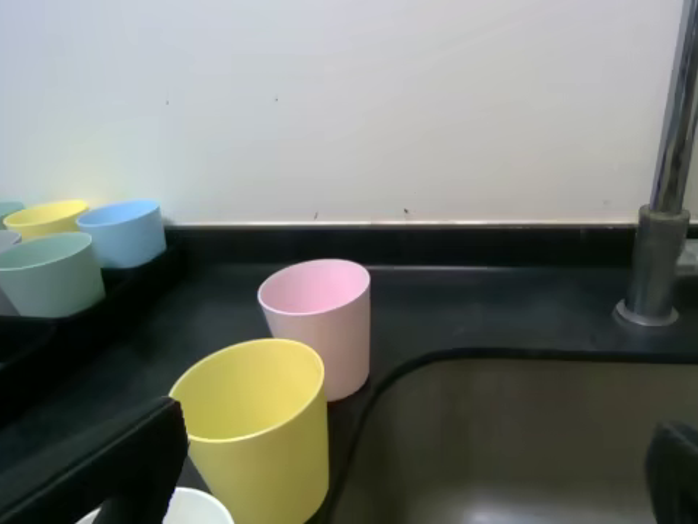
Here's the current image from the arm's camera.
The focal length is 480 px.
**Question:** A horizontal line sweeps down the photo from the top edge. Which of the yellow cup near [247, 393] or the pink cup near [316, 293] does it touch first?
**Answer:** The pink cup.

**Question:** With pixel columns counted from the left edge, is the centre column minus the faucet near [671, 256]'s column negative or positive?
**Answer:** Negative.

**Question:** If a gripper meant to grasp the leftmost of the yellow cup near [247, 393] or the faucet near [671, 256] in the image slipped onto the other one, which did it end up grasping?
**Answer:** The faucet.

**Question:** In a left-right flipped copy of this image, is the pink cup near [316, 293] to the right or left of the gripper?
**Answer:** Right.

